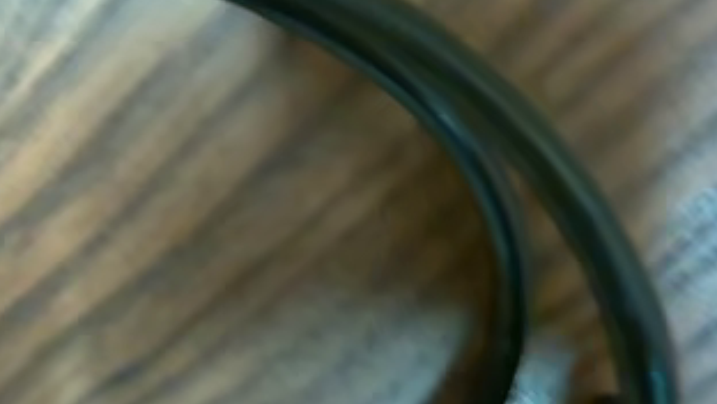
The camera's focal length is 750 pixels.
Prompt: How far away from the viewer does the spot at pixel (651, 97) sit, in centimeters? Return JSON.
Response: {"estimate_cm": 9.1}

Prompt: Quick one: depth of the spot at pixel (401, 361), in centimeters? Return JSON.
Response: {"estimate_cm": 10.4}

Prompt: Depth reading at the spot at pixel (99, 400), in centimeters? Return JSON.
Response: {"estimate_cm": 11.0}

